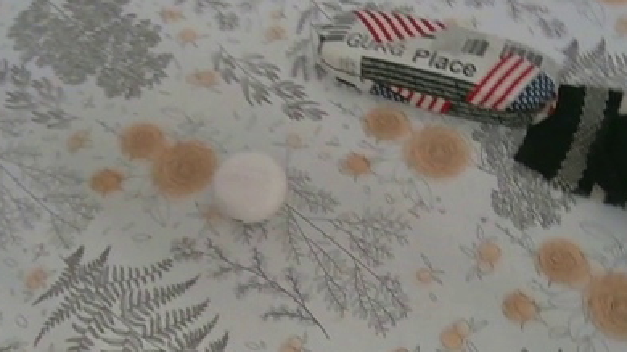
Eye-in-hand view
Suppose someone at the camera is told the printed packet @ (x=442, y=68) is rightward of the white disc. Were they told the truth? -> yes
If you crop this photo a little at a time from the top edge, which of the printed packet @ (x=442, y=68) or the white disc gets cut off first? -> the printed packet
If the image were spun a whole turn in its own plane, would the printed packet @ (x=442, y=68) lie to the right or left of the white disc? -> right
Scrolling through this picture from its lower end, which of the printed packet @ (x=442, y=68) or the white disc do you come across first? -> the white disc
